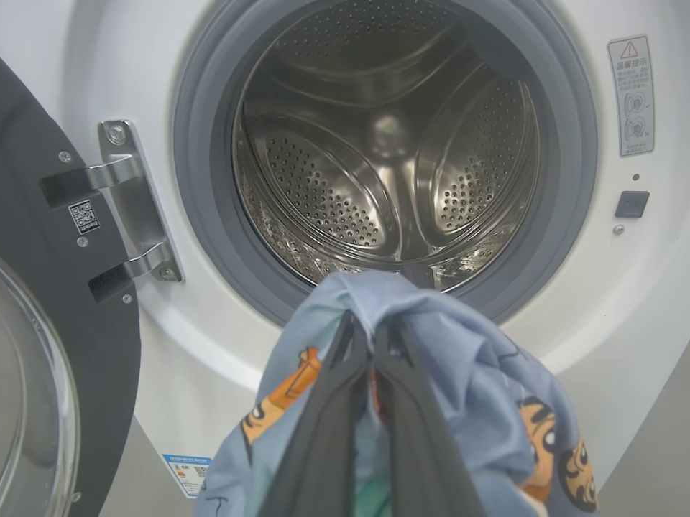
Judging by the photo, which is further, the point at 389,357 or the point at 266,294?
the point at 266,294

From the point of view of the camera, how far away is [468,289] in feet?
1.184

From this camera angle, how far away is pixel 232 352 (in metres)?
0.383

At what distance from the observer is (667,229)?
0.834 ft

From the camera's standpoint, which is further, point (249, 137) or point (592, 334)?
point (249, 137)

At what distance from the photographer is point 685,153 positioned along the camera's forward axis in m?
0.227

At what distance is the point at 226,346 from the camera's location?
379 mm

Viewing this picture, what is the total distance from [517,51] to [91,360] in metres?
0.370

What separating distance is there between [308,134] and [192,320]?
0.369 metres

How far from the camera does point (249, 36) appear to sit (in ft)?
0.776

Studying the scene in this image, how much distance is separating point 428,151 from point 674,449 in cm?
64.0

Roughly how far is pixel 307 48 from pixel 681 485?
869 mm

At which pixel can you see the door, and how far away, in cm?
(14, 216), 20.9 cm

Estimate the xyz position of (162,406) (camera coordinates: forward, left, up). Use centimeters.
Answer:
(41.1, 20.2, -16.5)

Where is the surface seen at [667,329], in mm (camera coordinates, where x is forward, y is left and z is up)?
(291, -298, -67)

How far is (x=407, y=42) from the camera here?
1.623 feet

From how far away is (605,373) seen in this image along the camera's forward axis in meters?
0.323

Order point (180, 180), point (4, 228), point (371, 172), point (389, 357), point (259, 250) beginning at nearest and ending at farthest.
point (389, 357) → point (4, 228) → point (180, 180) → point (259, 250) → point (371, 172)
